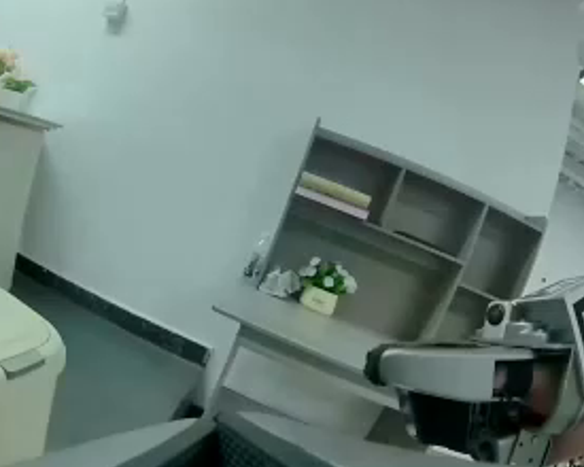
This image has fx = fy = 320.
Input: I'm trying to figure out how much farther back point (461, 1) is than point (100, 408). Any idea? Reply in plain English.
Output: From the camera, point (461, 1) is more distant than point (100, 408) by 0.410m.
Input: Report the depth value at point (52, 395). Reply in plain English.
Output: The range from the camera to point (52, 395) is 0.393m.
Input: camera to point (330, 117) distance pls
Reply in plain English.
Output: From the viewpoint of this photo, point (330, 117) is 1.213m away.
